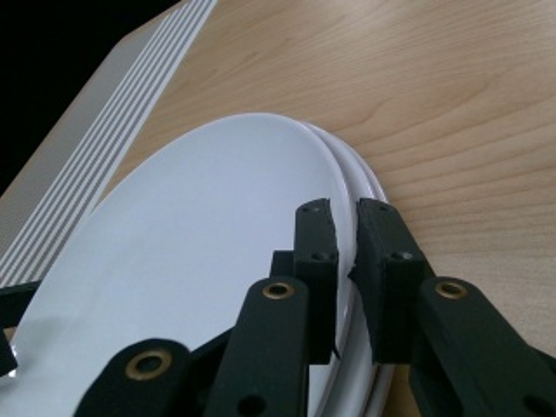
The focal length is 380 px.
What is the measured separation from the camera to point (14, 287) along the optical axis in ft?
0.772

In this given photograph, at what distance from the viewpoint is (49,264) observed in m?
0.332

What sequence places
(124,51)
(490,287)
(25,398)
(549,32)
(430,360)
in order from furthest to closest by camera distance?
(124,51) > (25,398) > (549,32) > (490,287) > (430,360)

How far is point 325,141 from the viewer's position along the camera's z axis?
0.520ft

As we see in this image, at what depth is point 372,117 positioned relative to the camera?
0.184m

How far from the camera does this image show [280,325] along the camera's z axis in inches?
2.37

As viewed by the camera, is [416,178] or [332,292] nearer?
[332,292]

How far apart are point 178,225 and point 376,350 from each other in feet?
0.535

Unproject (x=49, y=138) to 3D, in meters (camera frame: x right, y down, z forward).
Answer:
(-0.350, -0.109, 0.614)

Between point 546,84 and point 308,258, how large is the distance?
126 millimetres

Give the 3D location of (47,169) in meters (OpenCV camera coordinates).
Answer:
(-0.293, -0.050, 0.510)

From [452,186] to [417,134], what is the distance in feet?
0.112

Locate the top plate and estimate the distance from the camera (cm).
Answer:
(186, 235), 21.3 cm

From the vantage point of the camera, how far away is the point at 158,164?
0.750 feet

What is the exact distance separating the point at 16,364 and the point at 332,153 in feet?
0.617

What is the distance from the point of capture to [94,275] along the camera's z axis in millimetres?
228

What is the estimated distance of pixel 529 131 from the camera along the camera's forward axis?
0.422ft

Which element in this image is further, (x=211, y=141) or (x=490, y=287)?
(x=211, y=141)
